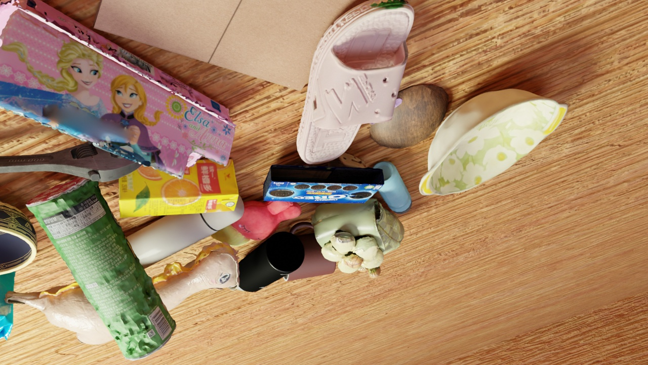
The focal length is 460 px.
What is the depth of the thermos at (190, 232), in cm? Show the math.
Edge pixels: (134, 252), (241, 199)
True size parallel to the image plane ~ 16.6 cm
Apparent size = sqrt((241 - 134)**2 + (252 - 199)**2) = 119 px
Distance from the camera = focal length * true size / apparent size = 460 * 16.6 / 119 = 64.2 cm
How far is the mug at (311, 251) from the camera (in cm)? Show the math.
Edge pixels: (305, 221), (305, 278)
True size parallel to the image plane ~ 9.6 cm
Apparent size = 278 - 221 = 57 px
Distance from the camera = focal length * true size / apparent size = 460 * 9.6 / 57 = 77.5 cm
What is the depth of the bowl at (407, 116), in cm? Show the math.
Edge pixels: (438, 86), (386, 147)
True size parallel to the image plane ~ 10.4 cm
Apparent size = sqrt((438 - 386)**2 + (147 - 86)**2) = 80 px
Distance from the camera = focal length * true size / apparent size = 460 * 10.4 / 80 = 59.8 cm
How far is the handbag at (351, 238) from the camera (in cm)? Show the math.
Edge pixels: (314, 233), (404, 233)
True size parallel to the image plane ~ 14.4 cm
Apparent size = 404 - 314 = 90 px
Distance from the camera = focal length * true size / apparent size = 460 * 14.4 / 90 = 73.6 cm
